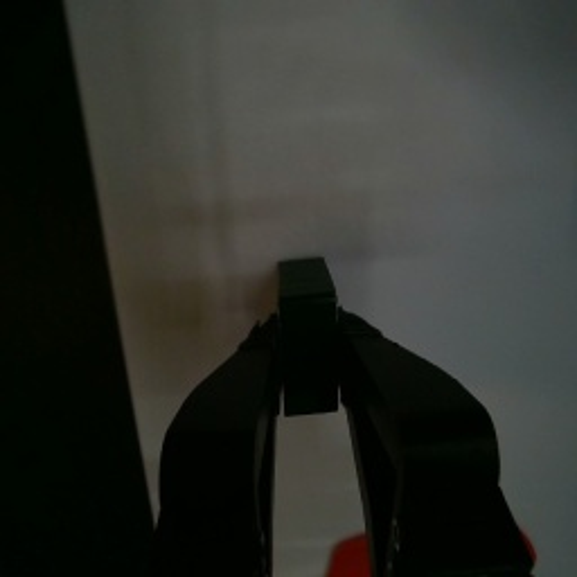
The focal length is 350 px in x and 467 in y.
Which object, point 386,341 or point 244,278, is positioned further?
point 244,278

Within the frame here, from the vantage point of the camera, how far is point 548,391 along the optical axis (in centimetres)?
18.0

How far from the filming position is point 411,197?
0.509 feet

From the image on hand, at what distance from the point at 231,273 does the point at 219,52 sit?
0.068 metres

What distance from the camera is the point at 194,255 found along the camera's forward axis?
15.8 centimetres

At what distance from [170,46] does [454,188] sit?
12.6 cm

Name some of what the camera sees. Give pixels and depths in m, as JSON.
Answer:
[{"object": "board", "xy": [271, 136], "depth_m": 0.146}]

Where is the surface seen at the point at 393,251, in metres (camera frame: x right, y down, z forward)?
(0.047, -0.013, 0.161)

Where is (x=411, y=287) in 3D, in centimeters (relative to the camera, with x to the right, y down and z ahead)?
(5.7, -0.1, 16.7)

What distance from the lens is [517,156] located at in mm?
152

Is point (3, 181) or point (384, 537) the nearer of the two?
point (384, 537)

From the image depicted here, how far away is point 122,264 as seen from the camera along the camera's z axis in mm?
156

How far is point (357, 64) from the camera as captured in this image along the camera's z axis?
139mm

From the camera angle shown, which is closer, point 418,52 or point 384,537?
point 384,537

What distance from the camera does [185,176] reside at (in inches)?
5.86

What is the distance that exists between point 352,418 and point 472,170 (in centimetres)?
9.8

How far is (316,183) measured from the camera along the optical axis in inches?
5.98

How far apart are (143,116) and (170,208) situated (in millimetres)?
29
